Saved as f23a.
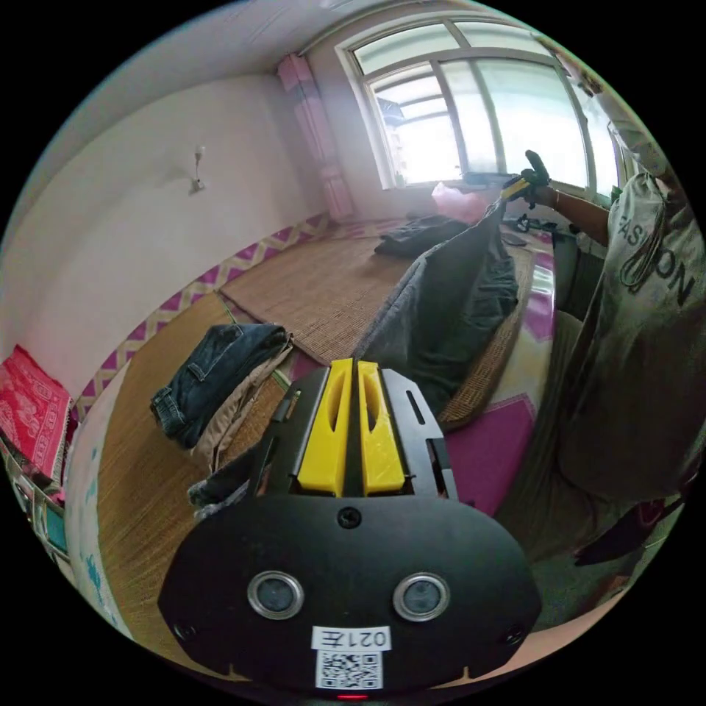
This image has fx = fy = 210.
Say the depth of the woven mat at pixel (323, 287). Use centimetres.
84.2 centimetres

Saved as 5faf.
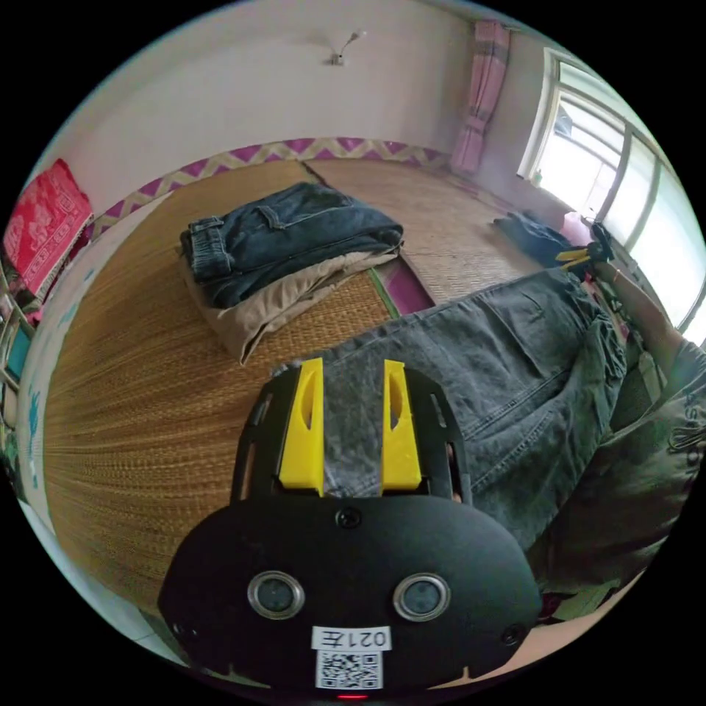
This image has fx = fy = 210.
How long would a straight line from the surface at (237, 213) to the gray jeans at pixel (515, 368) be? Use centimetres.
61.6 centimetres

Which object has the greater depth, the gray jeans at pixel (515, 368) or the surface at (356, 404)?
the gray jeans at pixel (515, 368)

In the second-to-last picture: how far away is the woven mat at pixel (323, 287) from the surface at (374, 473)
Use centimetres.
86.2 centimetres

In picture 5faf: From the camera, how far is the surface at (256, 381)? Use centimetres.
25.1 centimetres

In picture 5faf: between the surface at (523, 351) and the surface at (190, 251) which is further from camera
the surface at (523, 351)

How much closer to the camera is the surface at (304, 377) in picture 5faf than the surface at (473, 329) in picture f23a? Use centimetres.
32.5 centimetres

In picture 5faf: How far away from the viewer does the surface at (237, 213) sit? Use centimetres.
32.5 centimetres

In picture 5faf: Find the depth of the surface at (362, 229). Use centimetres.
34.1 centimetres

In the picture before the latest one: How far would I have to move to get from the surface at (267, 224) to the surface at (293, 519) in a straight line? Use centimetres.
238.6 centimetres

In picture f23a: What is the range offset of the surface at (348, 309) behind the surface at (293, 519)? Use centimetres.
60.6 centimetres

